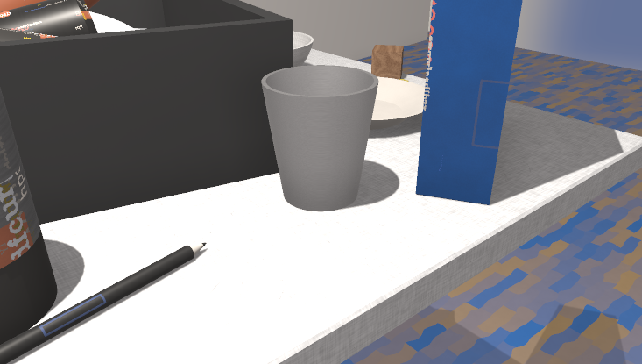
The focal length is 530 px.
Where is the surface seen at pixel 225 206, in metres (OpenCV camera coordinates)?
(-0.069, 0.018, 0.385)

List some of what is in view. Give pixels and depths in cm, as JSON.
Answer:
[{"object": "cup", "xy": [320, 132], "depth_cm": 34.2}, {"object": "pen", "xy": [67, 318], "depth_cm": 26.6}, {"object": "block", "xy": [387, 60], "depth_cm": 66.7}]

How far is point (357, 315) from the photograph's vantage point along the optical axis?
28.1cm

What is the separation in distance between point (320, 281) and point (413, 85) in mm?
345

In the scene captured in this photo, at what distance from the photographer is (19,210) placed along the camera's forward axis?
25.7cm

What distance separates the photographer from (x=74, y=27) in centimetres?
42.9

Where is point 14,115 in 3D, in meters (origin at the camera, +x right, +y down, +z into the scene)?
(-0.190, -0.041, 0.330)

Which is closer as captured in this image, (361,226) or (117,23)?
(361,226)

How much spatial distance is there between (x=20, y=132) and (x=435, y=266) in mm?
272

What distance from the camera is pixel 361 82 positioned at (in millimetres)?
385

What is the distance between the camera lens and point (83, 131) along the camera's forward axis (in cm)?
35.3

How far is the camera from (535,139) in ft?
1.635

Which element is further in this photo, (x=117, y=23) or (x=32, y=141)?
(x=117, y=23)

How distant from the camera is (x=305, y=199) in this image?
37.4cm

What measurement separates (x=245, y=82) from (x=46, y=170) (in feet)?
0.484

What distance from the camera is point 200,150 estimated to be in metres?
0.396

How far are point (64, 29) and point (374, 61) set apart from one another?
0.368m
